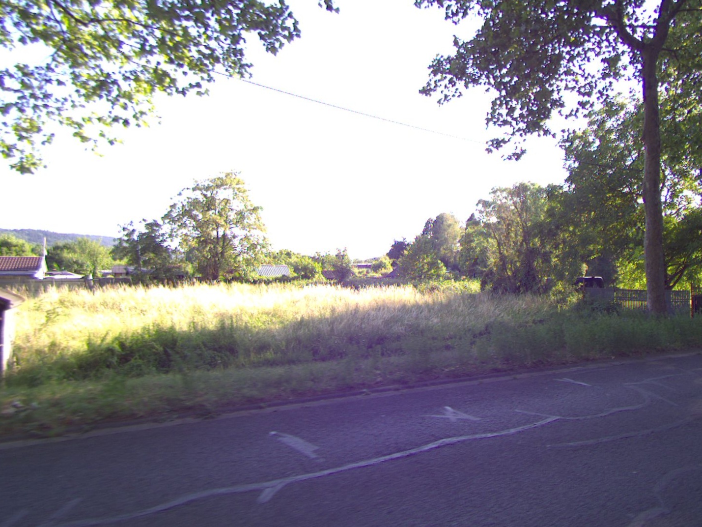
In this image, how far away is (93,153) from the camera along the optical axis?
28.8 ft

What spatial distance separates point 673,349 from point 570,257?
19.5 m

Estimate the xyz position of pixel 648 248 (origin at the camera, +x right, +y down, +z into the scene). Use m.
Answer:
(7.28, -0.35, 11.48)

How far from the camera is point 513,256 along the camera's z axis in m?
31.9

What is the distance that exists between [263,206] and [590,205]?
30683 millimetres

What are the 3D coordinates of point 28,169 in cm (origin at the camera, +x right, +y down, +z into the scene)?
(-553, -155, 860)

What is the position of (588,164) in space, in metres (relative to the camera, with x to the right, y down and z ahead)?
(13.92, -5.55, 27.69)

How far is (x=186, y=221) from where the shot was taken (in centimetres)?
4288

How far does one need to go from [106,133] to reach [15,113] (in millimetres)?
1415

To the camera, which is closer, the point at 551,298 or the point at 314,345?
the point at 314,345

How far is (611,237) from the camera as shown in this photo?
25468 mm

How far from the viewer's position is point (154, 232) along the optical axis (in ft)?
143

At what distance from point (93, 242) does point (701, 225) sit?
58599 millimetres

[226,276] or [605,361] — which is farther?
[226,276]

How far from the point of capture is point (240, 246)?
49.0 metres

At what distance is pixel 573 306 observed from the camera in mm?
24198

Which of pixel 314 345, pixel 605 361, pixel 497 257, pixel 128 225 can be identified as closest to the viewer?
pixel 605 361

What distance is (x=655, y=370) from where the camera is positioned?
6675 mm

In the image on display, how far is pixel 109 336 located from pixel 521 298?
61.1 ft

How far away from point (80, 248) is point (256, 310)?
45475mm

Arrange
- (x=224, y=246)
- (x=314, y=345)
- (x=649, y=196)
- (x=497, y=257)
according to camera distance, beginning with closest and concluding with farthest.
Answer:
(x=649, y=196) → (x=314, y=345) → (x=497, y=257) → (x=224, y=246)

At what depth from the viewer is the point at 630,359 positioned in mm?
7399

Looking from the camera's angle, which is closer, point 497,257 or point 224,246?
point 497,257
